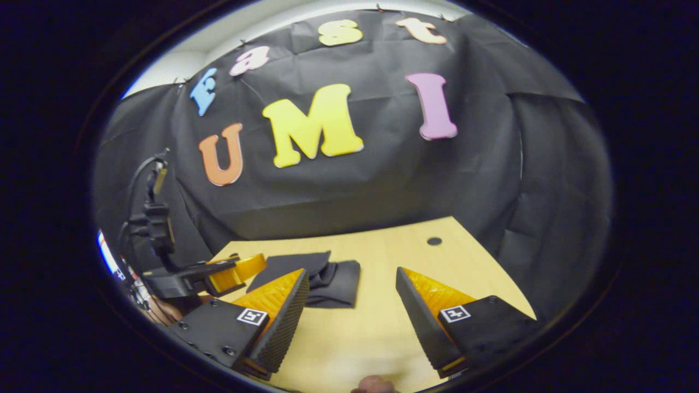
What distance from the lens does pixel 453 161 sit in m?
0.57

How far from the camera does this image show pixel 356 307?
36.3cm

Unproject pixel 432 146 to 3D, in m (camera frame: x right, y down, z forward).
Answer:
(0.300, -0.227, 0.560)

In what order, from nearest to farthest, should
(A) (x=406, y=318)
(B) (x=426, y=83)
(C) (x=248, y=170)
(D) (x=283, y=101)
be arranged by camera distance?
(A) (x=406, y=318)
(B) (x=426, y=83)
(D) (x=283, y=101)
(C) (x=248, y=170)

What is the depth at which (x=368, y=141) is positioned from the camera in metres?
0.58

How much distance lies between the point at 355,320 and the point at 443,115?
0.77m

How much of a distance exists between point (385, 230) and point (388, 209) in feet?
0.32

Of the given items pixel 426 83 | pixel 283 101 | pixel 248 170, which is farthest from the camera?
pixel 248 170

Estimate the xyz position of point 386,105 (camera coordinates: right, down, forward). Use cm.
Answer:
(12.9, -38.9, 52.5)

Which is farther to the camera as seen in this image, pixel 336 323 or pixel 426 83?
pixel 426 83

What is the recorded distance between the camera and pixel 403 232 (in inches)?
26.00

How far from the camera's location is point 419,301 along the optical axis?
0.09 m

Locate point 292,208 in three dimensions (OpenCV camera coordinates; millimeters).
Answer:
(-251, 34, 720)

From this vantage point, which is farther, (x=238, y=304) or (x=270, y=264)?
(x=270, y=264)

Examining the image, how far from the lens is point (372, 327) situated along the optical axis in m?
0.29

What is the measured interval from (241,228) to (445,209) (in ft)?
3.28

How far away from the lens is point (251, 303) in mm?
79

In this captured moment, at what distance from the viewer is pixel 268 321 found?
2.49 inches

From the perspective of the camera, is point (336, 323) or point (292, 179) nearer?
point (336, 323)

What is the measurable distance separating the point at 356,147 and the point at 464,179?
45.4cm

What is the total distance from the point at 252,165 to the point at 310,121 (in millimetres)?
340

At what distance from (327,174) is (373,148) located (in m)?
0.20

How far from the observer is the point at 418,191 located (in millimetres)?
639
